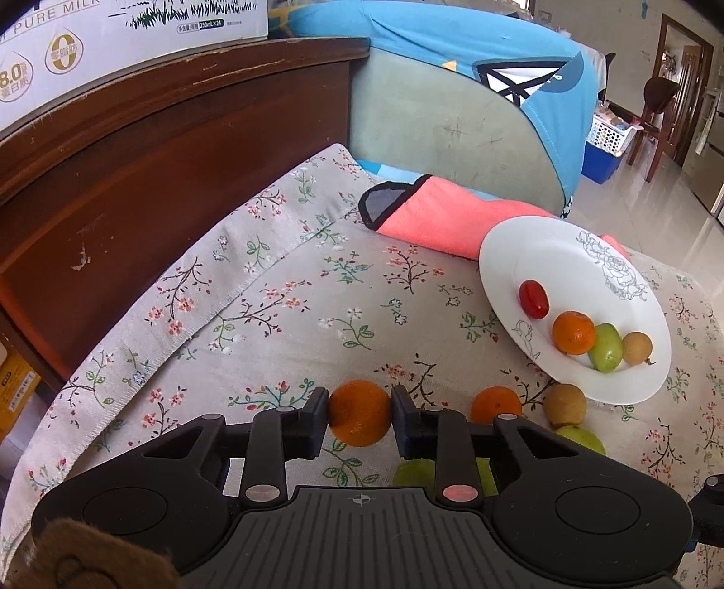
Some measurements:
In camera coordinates, the floral cloth @ <271, 317> has a depth of 23.3 cm.
Seen from the camera, the pink towel @ <452, 226> lies at a depth of 28.5 cm.
As far as I can tell, the point at <524, 208> is 31.4 cm from the camera.
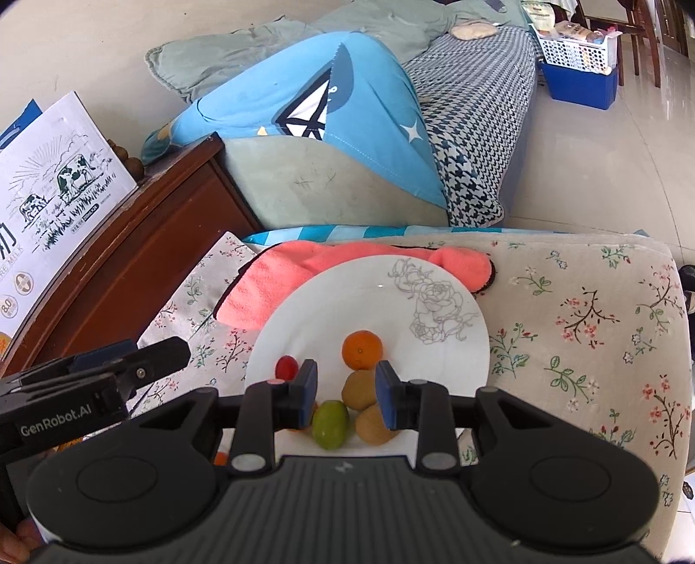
In camera coordinates, the white plate @ <348, 300> has a depth of 29.6 cm.
Seen from the camera, the pink towel @ <296, 273> lies at a depth of 33.8 cm.
As far as I can tell, the red cherry tomato @ <287, 367> is 25.7 cm from the camera.
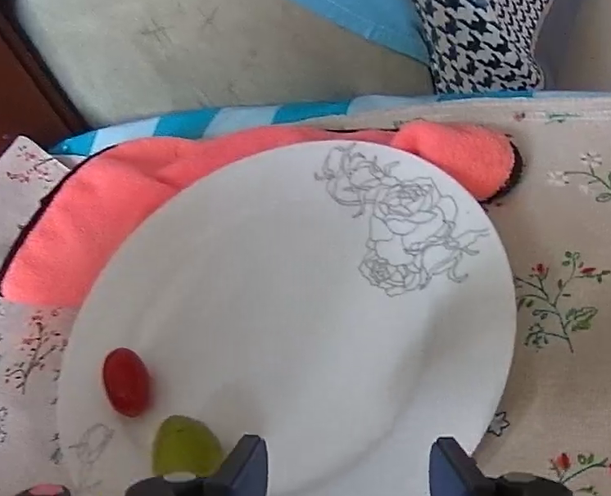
In camera coordinates, the tomato @ <126, 381> has a depth of 24.5 cm.
Seen from the camera, the plate @ <305, 290> lies at a depth of 26.0 cm.
As far as I can tell, the point at <308, 380> is 23.2 cm from the camera.
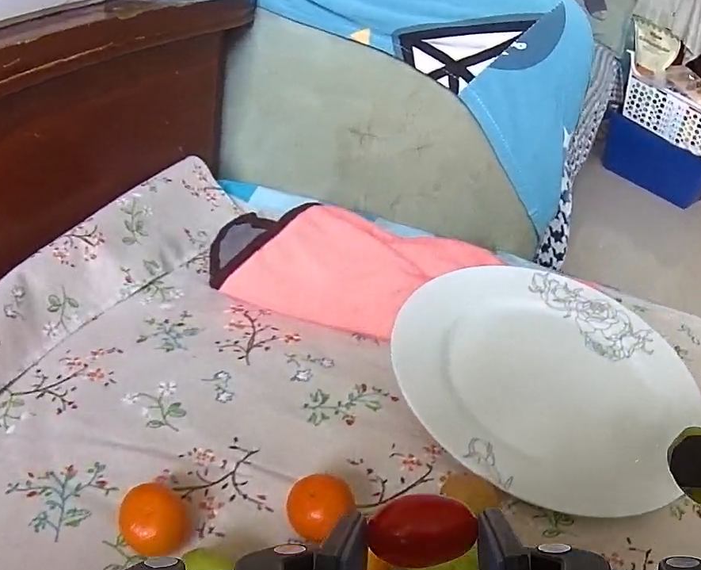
In camera coordinates, the point at <664, 112> has a depth of 155.2 cm.
Seen from the camera, the point at <672, 27> lies at a depth of 198.7 cm.
As far as I can tell, the red fruit @ <423, 529> is 12.7 cm from the camera.
